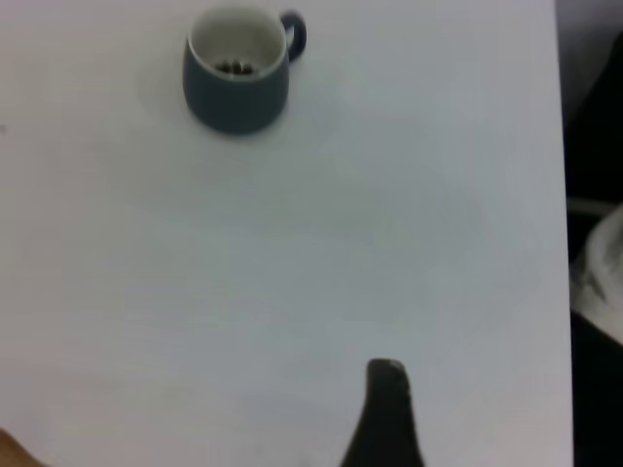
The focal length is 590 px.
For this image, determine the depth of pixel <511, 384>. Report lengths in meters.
It's about 0.498 m away.
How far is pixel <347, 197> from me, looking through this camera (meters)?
The depth is 0.546 m.
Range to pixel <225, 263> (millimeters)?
Approximately 506 mm.
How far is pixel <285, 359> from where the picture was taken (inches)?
Somewhere near 18.9 in.
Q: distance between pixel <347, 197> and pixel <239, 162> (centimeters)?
My estimate is 10.4 cm.
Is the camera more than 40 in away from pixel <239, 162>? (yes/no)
no
